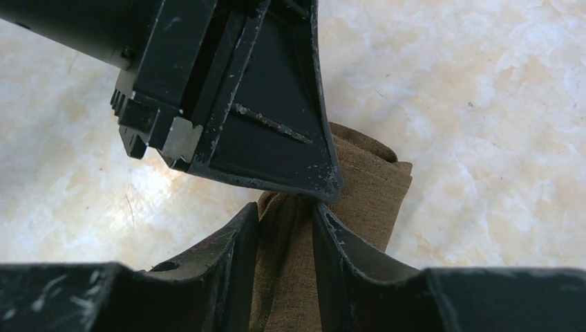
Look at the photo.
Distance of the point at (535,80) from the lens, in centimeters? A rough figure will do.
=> I'd estimate 22cm.
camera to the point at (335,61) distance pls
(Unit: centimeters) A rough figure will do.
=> 23cm or so.
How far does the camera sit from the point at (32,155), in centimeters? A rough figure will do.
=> Its depth is about 22cm.
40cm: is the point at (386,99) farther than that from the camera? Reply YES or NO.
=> NO
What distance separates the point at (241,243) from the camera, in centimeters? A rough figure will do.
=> Estimated at 10cm.
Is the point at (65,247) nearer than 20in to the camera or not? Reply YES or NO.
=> YES
